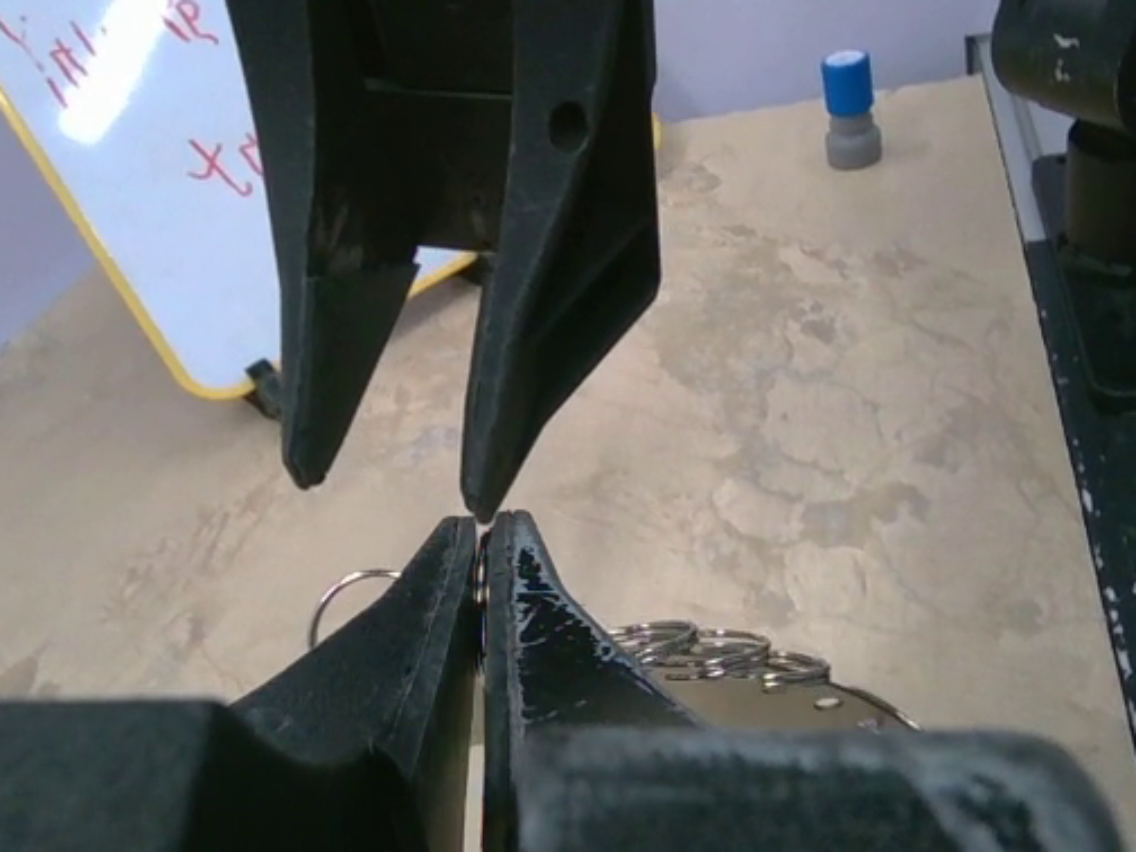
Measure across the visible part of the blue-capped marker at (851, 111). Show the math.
Real size ≈ 6.8 cm
Endpoints: (849, 50), (854, 167)
Size in pixels = √((854 − 849)² + (167 − 50)²) = 117 px
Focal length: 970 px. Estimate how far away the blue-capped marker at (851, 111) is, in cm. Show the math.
Distance from the camera = focal length × real size / size in pixels = 970 × 6.8 / 117 = 56.4 cm
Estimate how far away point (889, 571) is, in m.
0.34
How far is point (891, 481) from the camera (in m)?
0.38
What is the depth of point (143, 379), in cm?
62.4
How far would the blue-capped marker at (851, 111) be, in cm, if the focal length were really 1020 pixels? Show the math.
Distance from the camera = focal length × real size / size in pixels = 1020 × 6.8 / 117 = 59.3 cm
